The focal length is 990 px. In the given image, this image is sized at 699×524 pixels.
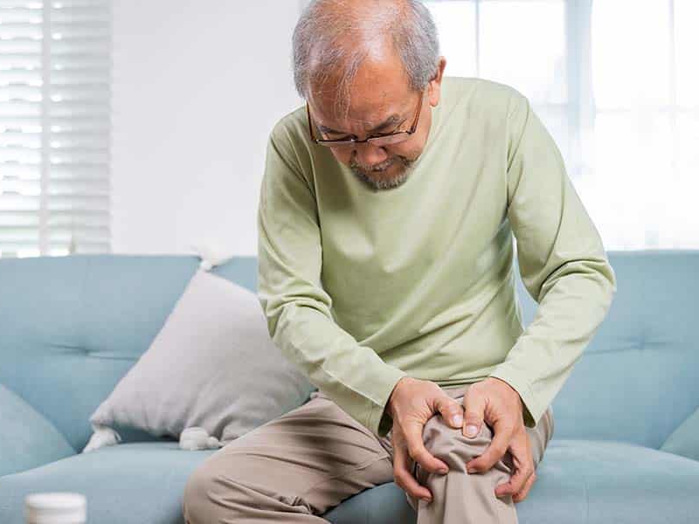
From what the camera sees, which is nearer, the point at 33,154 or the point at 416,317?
the point at 416,317

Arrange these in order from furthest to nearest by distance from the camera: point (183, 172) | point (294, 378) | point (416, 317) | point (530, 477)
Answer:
point (183, 172) > point (294, 378) > point (416, 317) > point (530, 477)

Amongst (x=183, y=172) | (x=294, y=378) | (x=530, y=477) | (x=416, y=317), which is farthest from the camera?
(x=183, y=172)

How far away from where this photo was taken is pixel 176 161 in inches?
128

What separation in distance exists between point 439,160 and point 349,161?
0.22 m

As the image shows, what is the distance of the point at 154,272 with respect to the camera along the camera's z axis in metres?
2.49

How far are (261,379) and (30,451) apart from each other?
0.51m

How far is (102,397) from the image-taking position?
2364 mm

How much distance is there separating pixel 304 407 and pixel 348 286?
9.3 inches

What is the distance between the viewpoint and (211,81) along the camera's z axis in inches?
129

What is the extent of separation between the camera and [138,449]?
2.12 metres

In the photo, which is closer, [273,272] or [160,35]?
[273,272]

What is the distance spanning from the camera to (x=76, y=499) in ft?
1.97

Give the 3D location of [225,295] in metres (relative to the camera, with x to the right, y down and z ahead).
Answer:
(-0.29, 0.08, 2.34)

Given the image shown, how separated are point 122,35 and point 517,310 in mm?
2040

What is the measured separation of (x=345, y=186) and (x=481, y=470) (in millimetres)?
583

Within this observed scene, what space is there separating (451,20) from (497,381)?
214cm

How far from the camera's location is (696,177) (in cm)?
327

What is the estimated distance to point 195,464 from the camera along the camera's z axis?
1.86 m

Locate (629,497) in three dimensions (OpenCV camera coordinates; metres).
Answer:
(0.47, 0.39, 1.69)

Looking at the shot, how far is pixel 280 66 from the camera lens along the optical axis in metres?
3.26

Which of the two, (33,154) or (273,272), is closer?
(273,272)

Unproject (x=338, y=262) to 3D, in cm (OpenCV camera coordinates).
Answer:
(-2, 0, 172)
